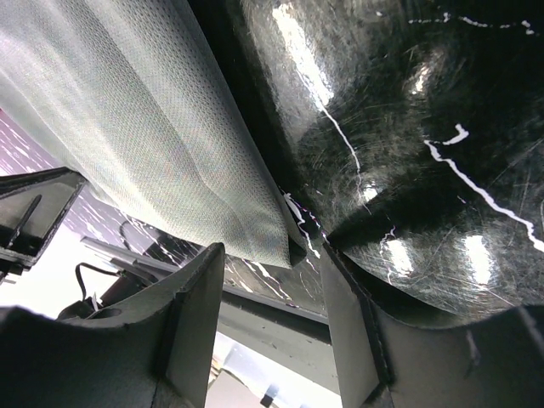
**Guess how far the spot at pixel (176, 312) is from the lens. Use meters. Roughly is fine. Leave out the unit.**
0.08

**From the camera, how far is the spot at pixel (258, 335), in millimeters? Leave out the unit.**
355

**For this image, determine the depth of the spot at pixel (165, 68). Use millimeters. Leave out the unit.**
101

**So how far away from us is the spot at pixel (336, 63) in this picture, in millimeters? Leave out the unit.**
83

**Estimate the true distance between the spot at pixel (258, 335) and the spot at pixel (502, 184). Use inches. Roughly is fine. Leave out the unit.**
13

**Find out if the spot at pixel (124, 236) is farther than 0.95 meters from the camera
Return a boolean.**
false

